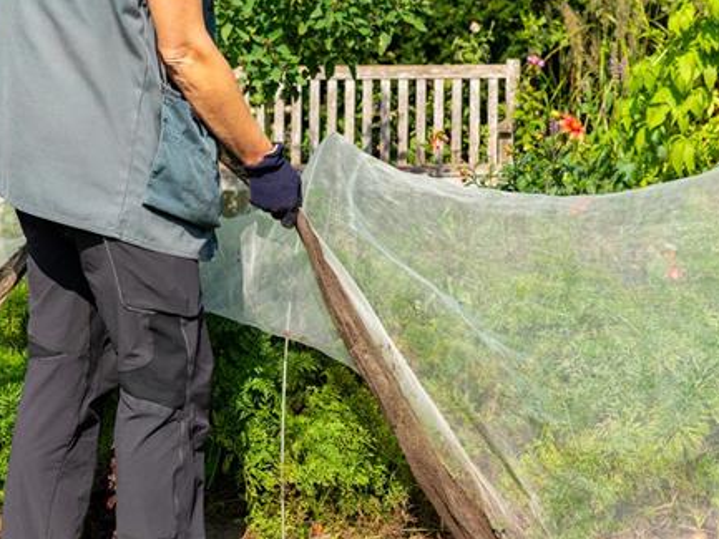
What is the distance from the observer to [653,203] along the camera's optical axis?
10.8ft

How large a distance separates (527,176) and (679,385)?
5.59 ft

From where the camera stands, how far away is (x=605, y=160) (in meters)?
4.67

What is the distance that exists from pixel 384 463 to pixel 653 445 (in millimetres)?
966

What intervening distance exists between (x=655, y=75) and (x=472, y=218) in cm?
143

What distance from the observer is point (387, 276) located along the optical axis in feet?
10.7

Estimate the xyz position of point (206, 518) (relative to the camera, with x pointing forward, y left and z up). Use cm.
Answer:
(401, 42, -69)

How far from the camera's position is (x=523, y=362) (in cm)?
309

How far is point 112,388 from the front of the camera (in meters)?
3.34

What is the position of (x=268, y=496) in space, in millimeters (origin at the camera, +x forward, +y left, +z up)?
(3811, 241, -601)

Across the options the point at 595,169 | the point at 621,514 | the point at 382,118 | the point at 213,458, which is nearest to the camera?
the point at 621,514

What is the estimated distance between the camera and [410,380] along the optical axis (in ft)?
10.2

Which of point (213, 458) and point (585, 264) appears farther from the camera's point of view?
point (213, 458)

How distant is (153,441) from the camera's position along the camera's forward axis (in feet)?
9.86

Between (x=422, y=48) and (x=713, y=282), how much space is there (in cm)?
622

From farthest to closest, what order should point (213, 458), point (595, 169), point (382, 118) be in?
point (382, 118) > point (595, 169) > point (213, 458)

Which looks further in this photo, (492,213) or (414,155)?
(414,155)

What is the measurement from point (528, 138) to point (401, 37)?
2.64 meters

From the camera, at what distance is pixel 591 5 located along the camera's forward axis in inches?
298

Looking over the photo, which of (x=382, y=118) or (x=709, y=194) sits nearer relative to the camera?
(x=709, y=194)

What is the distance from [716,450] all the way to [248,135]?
1.16m

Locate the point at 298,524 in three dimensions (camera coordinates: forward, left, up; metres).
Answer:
(3.79, 0.16, -0.67)

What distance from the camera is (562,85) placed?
319 inches
